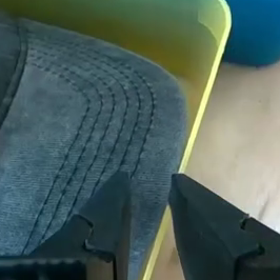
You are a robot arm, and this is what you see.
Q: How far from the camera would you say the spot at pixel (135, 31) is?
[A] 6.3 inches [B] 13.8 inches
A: [A]
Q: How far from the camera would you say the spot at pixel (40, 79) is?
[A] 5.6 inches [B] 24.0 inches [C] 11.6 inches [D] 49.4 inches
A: [A]
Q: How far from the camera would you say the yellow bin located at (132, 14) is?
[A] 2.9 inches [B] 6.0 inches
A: [B]
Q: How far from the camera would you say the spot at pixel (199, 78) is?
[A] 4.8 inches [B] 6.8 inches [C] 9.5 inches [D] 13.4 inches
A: [B]
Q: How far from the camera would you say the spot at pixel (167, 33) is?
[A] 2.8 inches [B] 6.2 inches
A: [B]
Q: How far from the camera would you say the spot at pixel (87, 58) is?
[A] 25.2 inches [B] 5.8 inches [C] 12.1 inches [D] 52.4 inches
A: [B]
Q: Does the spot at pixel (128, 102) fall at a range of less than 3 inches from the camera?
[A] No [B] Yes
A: [A]
